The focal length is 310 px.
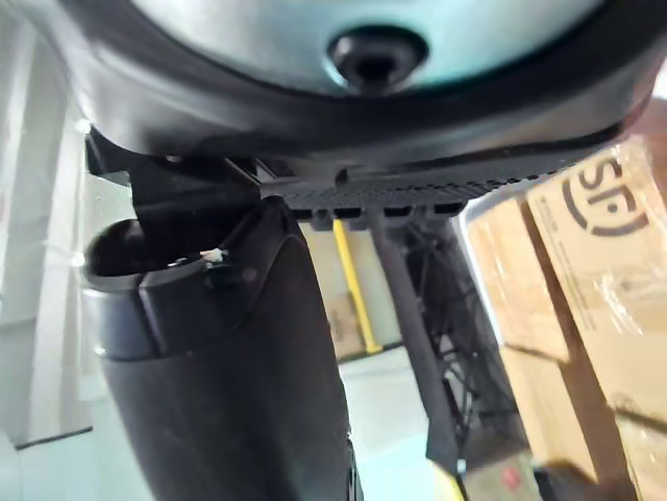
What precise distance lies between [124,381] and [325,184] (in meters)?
0.057

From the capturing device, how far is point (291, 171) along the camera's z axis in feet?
0.220

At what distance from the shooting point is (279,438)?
0.067m

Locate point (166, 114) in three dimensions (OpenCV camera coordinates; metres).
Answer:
(-0.029, -0.023, 0.052)

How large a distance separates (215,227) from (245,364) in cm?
2.8

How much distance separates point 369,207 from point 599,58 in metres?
0.066

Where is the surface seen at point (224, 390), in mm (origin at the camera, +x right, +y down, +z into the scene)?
(-21, 25, 58)

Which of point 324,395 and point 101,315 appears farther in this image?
point 324,395

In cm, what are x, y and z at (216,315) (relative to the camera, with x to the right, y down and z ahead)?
(-2.2, 1.1, 5.5)

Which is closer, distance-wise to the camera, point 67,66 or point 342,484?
point 67,66

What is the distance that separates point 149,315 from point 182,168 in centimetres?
2.9

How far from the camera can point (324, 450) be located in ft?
0.252

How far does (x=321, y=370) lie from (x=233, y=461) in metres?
0.026

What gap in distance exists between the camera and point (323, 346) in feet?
0.259

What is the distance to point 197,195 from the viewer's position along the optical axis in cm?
6.4

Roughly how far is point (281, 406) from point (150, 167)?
0.183 feet

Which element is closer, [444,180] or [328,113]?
[328,113]

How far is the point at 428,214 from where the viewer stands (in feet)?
0.358

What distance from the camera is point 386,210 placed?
109 mm

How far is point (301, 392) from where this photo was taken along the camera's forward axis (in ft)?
0.231

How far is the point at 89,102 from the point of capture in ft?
0.179
